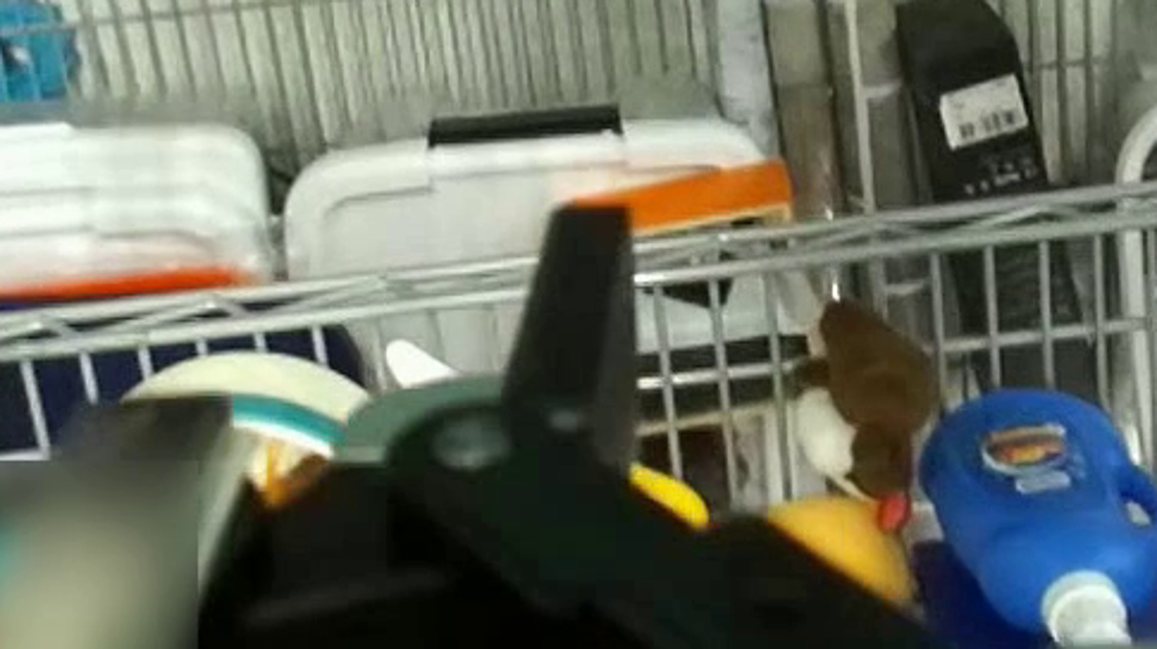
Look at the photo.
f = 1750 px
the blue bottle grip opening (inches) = 2.7
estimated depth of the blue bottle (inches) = 22.6
